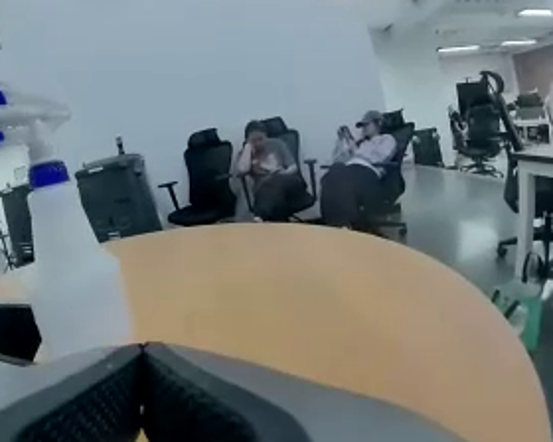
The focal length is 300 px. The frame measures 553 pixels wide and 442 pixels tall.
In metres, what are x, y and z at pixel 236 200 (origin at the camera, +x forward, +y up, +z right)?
(2.421, 0.166, -0.317)

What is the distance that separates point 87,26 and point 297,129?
2145 mm

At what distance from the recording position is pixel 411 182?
3.901m

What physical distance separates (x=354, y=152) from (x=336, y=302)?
2.193 m

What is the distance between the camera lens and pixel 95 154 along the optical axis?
2310 mm

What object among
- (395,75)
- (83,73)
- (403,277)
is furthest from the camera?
(395,75)

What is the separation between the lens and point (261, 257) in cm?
54.4

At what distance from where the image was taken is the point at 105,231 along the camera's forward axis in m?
1.921

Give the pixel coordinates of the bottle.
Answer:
[64,273]

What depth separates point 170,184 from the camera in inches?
91.82

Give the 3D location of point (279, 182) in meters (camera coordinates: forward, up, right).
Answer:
(2.112, 0.263, 0.025)

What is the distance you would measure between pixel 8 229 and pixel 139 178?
1.206 meters

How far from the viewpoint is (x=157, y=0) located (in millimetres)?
2110

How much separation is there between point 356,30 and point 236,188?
1.791 metres

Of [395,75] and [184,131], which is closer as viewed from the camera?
[184,131]

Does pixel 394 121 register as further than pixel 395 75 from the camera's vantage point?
No

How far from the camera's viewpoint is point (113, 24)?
6.805ft

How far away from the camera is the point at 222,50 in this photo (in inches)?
92.05
